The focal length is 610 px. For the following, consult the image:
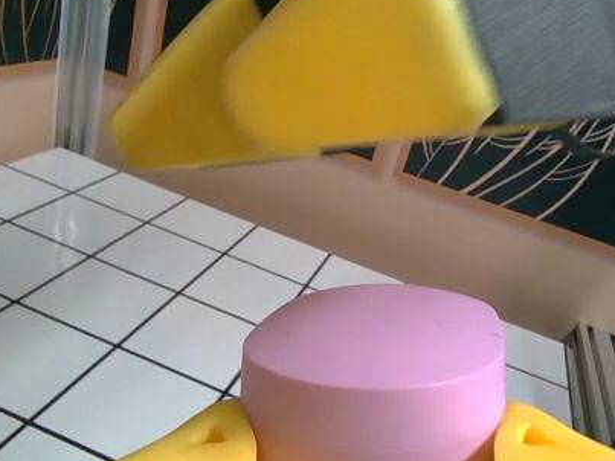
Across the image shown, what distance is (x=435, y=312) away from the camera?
0.309 feet

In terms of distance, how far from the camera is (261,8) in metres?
0.18

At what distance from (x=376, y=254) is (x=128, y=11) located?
448 millimetres

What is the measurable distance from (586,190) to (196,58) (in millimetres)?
633

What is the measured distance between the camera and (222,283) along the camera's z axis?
0.64 m

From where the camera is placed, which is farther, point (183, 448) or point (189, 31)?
point (189, 31)

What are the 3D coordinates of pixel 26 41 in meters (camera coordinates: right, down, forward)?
(-0.333, -0.225, 0.742)

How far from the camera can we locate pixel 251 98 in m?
0.09

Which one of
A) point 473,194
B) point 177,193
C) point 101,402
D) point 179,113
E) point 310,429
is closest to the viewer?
point 310,429

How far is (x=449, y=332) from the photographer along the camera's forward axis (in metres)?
0.09

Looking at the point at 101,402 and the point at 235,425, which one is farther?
the point at 101,402

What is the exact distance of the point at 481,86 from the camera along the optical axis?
87 mm

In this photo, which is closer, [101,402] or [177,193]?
[101,402]

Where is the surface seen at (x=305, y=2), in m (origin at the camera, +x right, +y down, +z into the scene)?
(0.000, -0.033, 0.086)

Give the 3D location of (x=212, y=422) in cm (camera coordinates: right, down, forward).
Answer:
(-1.3, 2.6, 8.3)

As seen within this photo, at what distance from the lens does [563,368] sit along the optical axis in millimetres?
641

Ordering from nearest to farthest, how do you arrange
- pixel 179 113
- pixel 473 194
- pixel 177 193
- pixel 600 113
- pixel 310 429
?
pixel 310 429
pixel 600 113
pixel 179 113
pixel 473 194
pixel 177 193

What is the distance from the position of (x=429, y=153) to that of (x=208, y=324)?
1.126 ft

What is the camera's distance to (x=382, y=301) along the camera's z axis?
9.9cm

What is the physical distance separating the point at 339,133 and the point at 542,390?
1.917ft

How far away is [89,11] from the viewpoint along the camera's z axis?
30.99 inches

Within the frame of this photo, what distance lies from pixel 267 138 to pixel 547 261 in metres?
0.71

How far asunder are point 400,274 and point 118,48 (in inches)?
18.82
